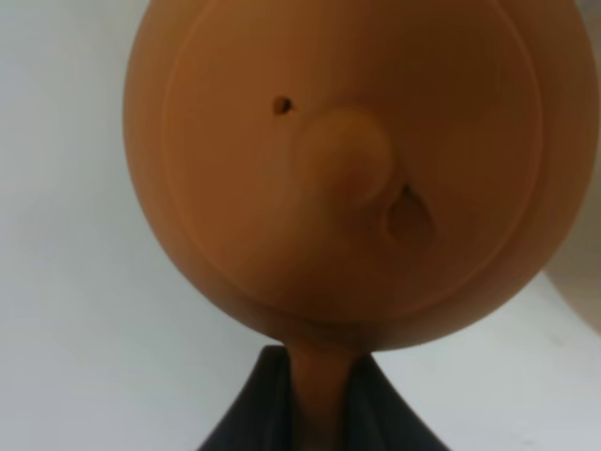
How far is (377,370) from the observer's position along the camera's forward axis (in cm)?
10.7

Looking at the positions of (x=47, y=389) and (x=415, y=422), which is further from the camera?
(x=47, y=389)

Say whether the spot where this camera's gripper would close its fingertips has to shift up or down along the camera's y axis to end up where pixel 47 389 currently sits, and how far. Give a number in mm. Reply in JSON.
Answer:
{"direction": "down", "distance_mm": 50}

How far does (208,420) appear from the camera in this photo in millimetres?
298

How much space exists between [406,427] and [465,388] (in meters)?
0.165

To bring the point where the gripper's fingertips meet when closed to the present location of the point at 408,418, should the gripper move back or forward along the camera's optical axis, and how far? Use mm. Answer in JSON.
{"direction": "back", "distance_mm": 32}

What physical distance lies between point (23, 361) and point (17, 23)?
17.3 cm

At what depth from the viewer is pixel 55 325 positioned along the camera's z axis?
0.282 metres

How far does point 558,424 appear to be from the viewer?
213mm

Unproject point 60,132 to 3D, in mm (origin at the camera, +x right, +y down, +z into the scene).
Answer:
(-119, -47, 280)

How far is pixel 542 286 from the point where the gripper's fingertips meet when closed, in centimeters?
10.2

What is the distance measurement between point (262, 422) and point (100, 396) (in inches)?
9.07

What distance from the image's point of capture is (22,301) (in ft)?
0.909

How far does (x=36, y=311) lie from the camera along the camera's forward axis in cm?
27.9

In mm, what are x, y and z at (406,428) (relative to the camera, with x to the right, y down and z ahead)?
(15, 31, 88)

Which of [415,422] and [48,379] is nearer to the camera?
[415,422]

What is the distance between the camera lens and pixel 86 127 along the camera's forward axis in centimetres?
27.9

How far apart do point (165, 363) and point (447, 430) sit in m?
0.141

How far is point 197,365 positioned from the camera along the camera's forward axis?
0.293 meters

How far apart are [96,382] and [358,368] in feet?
0.729

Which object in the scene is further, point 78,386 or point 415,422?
point 78,386

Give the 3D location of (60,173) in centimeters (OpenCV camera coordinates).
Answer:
(-11.7, -2.7, 27.6)

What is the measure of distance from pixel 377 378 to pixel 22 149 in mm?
241

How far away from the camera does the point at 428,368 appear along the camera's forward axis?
0.253 m

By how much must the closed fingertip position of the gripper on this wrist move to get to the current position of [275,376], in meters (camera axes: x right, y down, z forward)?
(-0.009, -0.003, -0.019)
